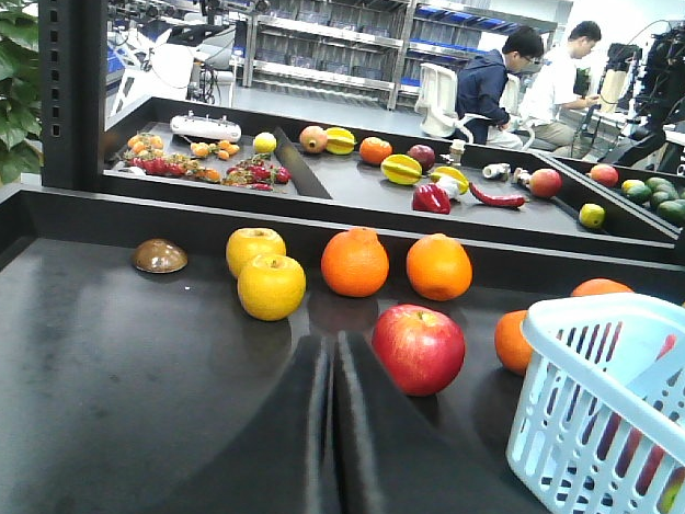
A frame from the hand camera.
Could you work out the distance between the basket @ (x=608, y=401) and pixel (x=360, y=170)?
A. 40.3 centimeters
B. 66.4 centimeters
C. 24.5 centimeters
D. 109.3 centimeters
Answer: D
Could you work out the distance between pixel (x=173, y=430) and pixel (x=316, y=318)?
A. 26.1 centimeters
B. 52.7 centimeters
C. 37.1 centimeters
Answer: A
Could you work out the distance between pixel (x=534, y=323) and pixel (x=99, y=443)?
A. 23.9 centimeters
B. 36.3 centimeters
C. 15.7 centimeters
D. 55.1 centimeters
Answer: B
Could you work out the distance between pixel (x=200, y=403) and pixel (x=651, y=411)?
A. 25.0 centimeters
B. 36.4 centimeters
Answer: B
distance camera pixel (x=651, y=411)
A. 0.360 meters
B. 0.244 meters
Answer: A
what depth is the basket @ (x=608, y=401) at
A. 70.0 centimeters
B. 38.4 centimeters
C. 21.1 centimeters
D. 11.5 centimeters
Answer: B
